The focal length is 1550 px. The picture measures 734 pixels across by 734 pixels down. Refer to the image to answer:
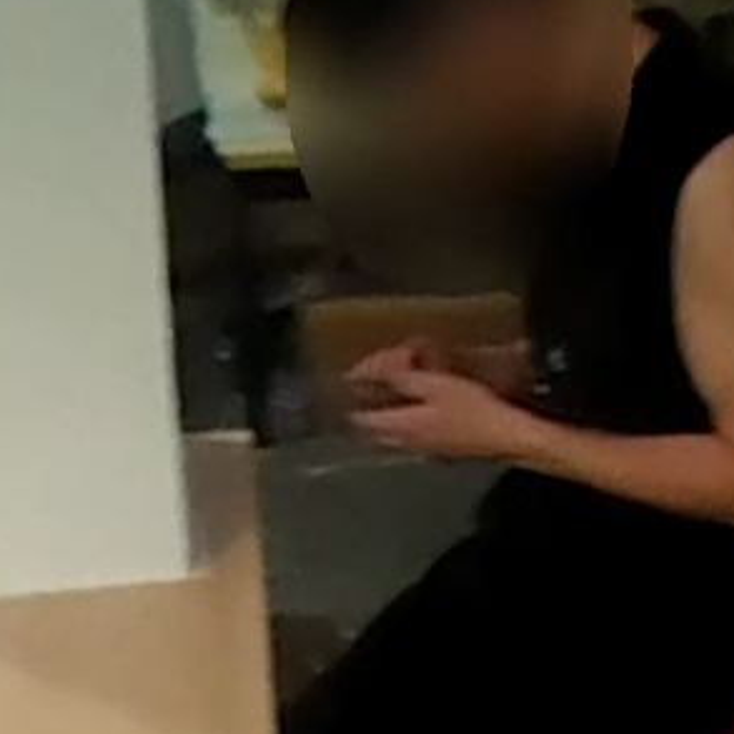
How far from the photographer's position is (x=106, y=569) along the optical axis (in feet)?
4.306

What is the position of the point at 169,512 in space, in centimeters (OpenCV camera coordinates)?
(-16.4, 12.0, 127.1)

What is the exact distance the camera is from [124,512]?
1284 millimetres

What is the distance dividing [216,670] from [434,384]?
0.334 m

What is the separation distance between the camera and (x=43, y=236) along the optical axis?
1211mm

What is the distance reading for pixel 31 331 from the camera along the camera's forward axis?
1.247 meters

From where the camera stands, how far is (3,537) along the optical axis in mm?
1327

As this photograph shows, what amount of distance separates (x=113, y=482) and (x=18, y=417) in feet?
0.314

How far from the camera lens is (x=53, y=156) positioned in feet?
3.865

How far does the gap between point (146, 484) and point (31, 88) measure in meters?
0.329

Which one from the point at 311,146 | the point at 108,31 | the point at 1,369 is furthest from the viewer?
the point at 311,146

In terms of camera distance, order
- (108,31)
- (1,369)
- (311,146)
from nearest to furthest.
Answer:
(108,31) < (1,369) < (311,146)

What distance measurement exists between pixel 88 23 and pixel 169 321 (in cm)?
23.3

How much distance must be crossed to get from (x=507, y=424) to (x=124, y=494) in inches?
12.82

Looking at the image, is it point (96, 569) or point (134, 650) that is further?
point (96, 569)

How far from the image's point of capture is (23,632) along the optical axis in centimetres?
119.9

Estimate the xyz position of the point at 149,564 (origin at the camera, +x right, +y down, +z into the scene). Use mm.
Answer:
(-185, 167, 1297)

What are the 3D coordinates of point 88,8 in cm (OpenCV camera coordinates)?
(-20.1, -25.7, 113.0)

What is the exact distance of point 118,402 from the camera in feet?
4.094

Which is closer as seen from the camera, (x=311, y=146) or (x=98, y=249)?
(x=98, y=249)

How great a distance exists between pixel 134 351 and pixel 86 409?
0.069 meters

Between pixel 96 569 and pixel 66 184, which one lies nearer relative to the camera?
pixel 66 184

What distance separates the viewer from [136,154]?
1175mm
